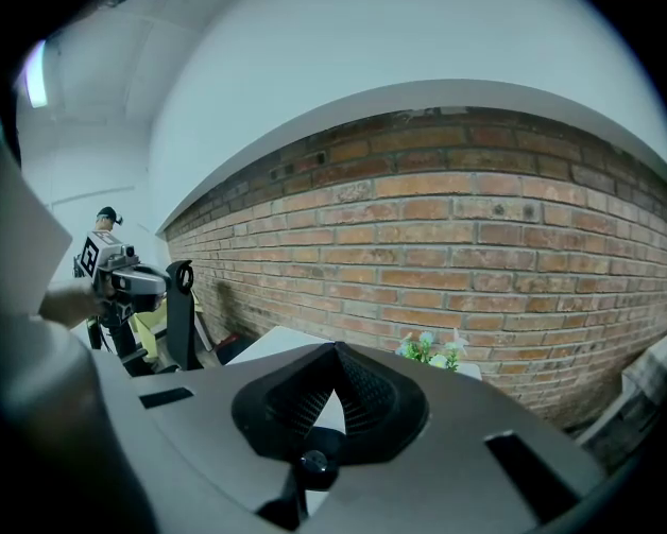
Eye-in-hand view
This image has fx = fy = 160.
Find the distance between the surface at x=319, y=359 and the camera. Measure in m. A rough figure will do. Close to 0.09 m.
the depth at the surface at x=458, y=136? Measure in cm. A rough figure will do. 25 cm, roughly.
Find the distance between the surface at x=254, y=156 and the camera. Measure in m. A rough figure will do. I'd say 0.43 m.
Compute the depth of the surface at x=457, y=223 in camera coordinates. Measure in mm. About 314 mm from the camera.
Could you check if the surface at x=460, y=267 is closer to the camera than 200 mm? no
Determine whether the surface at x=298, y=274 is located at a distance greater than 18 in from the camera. yes
